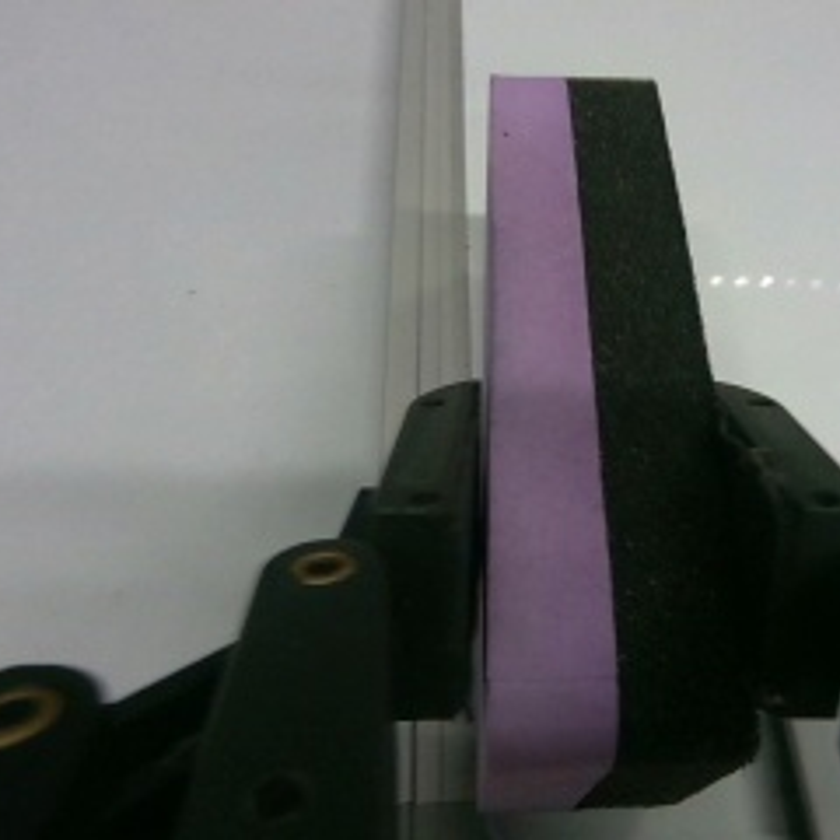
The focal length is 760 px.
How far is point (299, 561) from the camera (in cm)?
7.2
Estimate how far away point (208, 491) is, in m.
0.147
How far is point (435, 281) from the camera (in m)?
0.168
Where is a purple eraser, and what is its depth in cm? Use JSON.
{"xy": [547, 691], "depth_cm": 7.3}
